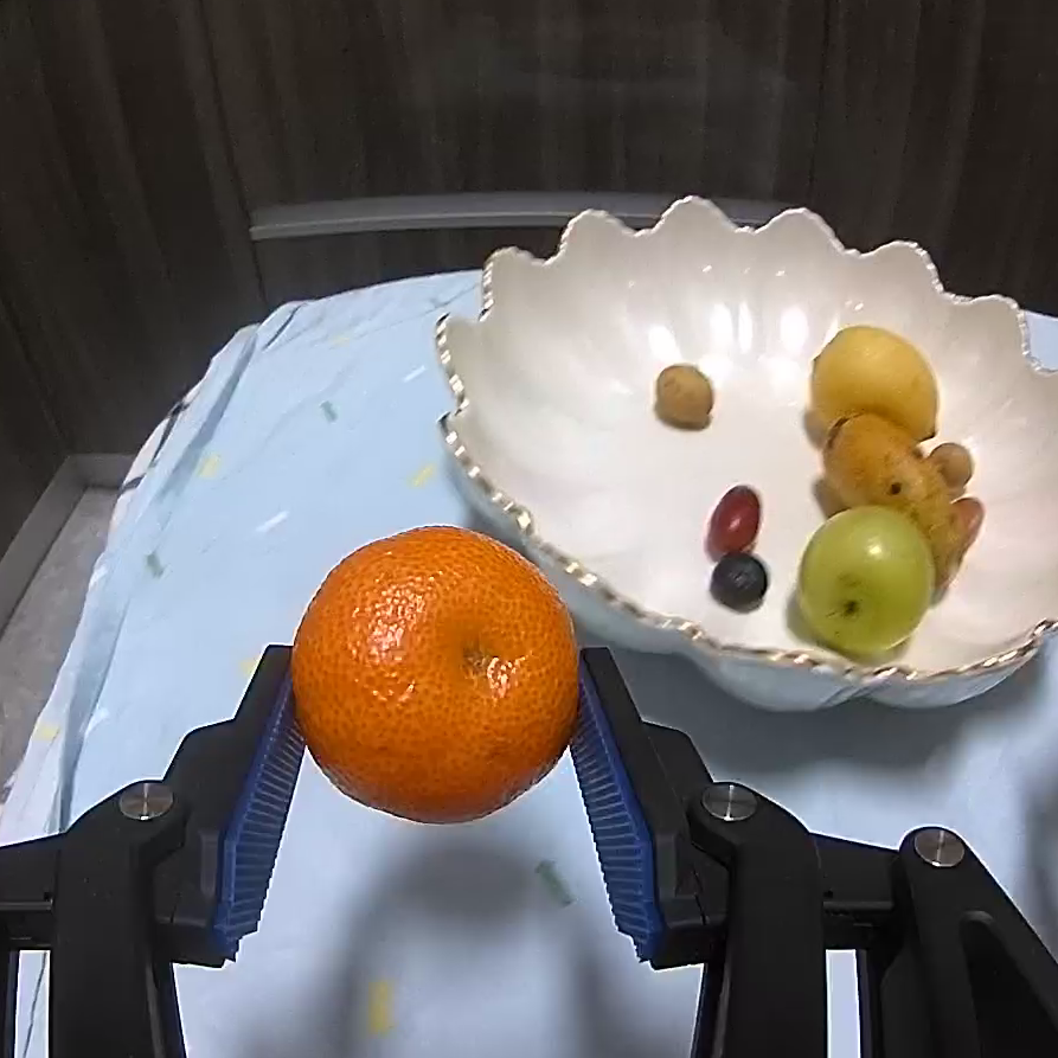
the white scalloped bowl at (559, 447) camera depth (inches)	11.7
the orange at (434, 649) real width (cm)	4.1
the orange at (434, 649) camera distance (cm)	9.7
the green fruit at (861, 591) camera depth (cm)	19.7
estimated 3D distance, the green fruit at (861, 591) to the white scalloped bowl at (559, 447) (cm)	13.7
